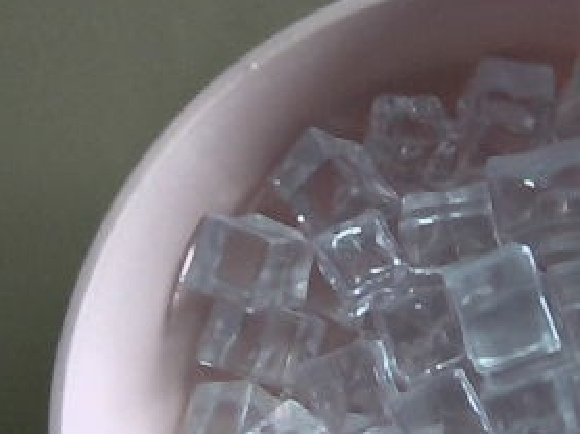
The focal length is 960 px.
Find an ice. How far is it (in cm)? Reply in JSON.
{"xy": [497, 299], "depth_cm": 21.9}
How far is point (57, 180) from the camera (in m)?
0.297
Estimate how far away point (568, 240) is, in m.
0.238
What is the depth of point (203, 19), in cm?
29.4
